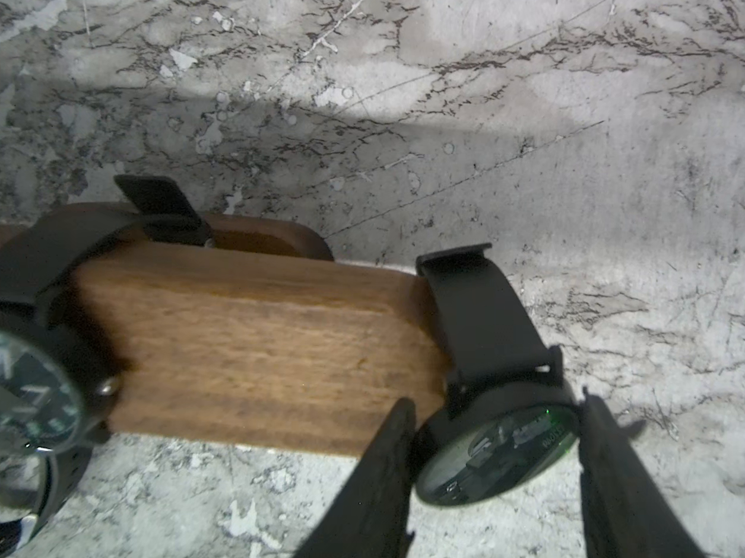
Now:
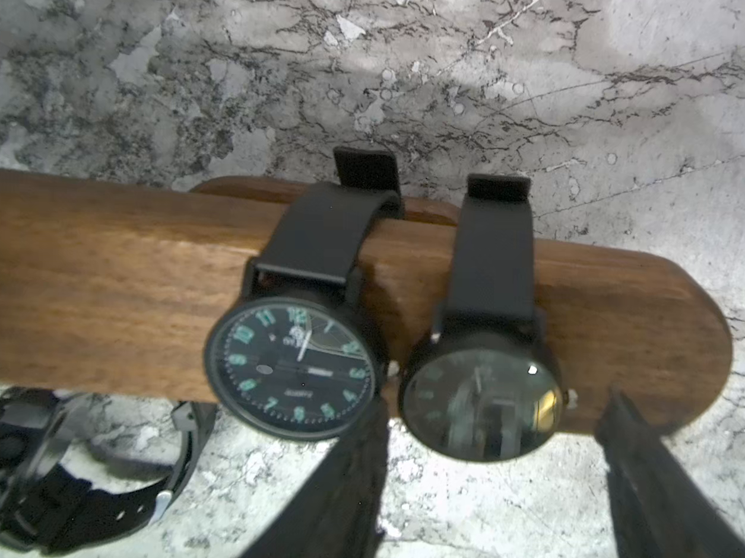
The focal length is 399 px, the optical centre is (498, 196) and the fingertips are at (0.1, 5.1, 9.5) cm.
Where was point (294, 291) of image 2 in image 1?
out of view
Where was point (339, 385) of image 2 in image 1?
[57, 401]
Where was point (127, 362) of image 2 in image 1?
out of view
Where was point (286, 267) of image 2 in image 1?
out of view
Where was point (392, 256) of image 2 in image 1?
[97, 276]
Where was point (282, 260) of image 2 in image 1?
out of view
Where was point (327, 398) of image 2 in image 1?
[52, 413]
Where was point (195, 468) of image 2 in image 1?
[75, 493]
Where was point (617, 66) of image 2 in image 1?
[442, 58]
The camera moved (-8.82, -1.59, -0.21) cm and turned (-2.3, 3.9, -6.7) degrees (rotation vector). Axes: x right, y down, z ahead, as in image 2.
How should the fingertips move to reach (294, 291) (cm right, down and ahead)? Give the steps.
Match in image 1: out of view, so can't triangulate
Estimated depth ≈ 8.9 cm
Right of the camera = (x - centre x) * depth / focal length = (294 - 498) * 8.9 / 399 = -4.6 cm
Down from the camera = (y - centre y) * depth / focal length = (291 - 196) * 8.9 / 399 = 2.1 cm
From the fingertips = (right, down, depth) - fingertips = (-4.6, 2.1, 8.9) - (0.1, 5.1, 9.5) = (-4.7, -3.0, -0.6) cm
If I closed now, would that point be between the fingertips? no
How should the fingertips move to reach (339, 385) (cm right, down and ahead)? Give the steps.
Match in image 1: (57, 401)
Lens distortion: small
Without the rotation = (57, 401) rotated by (2.3, -3.9, 6.7) degrees = (-22, 340)
Disparity in x = -22 - 339 = -361 px
Pixels from centre = -22 - 498 = -520 px
Depth = (focal length * move right - pixels from centre * move ahead) / disparity = (399 * (-8.82) - (-520) * (-0.21)) / (-361) = (-3519.18 - 109.2) / (-361) = -3628.38 / (-361) = 10.1 cm
Right of the camera ≈ -4.0 cm
Down from the camera ≈ 4.5 cm
From the fingertips = (right, down, depth) - fingertips = (-4.0, 4.5, 10.1) - (0.1, 5.1, 9.5) = (-4.1, -0.6, 0.6) cm
If I closed now, would that point be between the fingertips? maybe
